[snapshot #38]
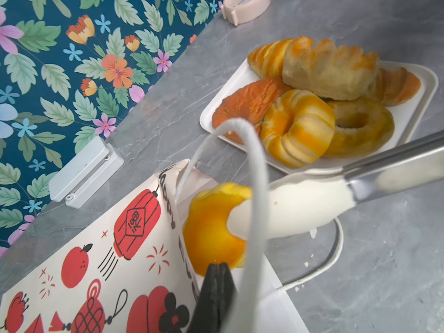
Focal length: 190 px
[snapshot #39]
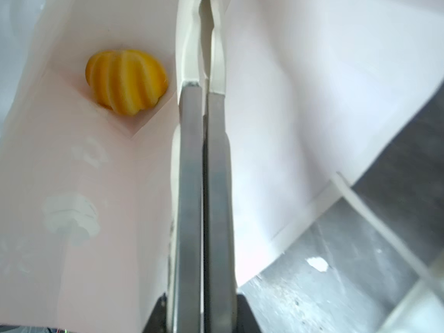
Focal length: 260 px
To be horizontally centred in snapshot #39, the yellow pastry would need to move right.
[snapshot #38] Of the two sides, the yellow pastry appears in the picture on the right.
